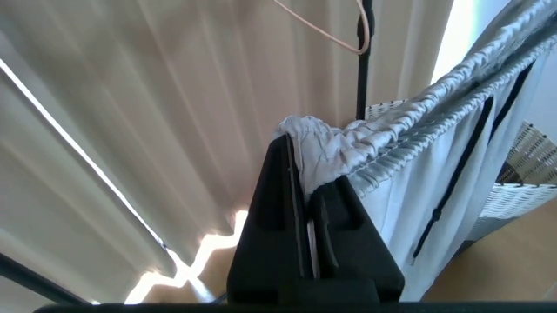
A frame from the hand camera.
> What's the distance from my viewpoint to the point at x=187, y=247?
1081 mm
> What's the distance from my viewpoint to the point at x=530, y=171?
824 mm
> What's the distance from my viewpoint to the point at x=398, y=35?
1080 mm
> What's the distance from my viewpoint to the point at x=128, y=30?
628 mm
> What's the distance from my viewpoint to the point at x=23, y=224?
721 mm
> What's the distance from my viewpoint to the point at x=99, y=268?
913 mm
